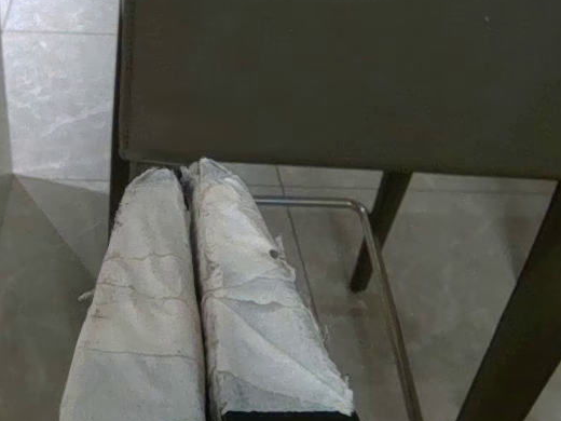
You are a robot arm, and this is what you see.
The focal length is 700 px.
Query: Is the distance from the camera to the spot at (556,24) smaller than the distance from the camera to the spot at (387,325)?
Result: yes
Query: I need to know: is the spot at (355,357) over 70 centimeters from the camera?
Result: yes
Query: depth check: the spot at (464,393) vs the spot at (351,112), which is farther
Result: In this photo, of the spot at (464,393) and the spot at (351,112), the more distant one is the spot at (464,393).
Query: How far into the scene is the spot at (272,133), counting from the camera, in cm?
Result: The camera depth at the spot at (272,133) is 45.9 centimeters.
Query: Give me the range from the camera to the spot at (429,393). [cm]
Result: The camera depth at the spot at (429,393) is 103.4 centimeters.
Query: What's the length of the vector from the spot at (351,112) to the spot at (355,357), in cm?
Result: The vector from the spot at (351,112) to the spot at (355,357) has a length of 66.2 centimeters.
